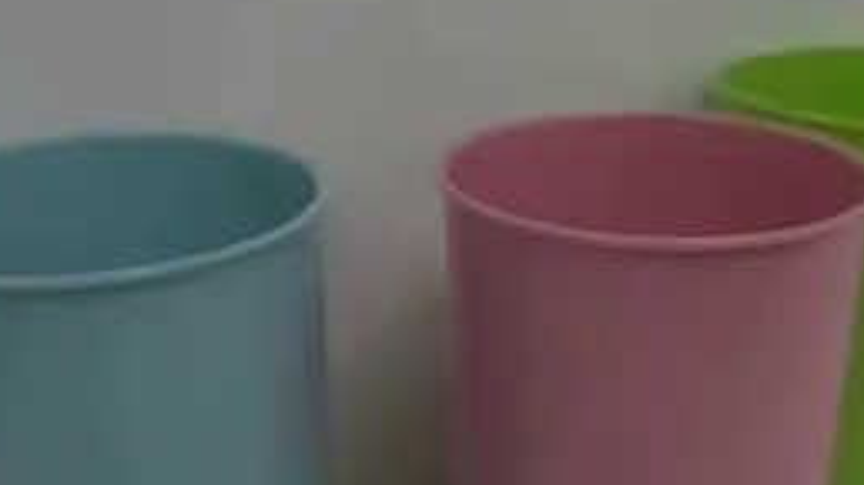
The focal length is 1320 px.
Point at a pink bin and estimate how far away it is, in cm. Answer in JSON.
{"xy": [654, 433], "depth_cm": 45.5}
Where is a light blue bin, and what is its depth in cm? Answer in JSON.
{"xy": [115, 483], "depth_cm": 42.7}
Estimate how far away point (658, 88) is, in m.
0.641
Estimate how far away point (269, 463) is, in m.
0.456
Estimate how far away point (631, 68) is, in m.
0.630
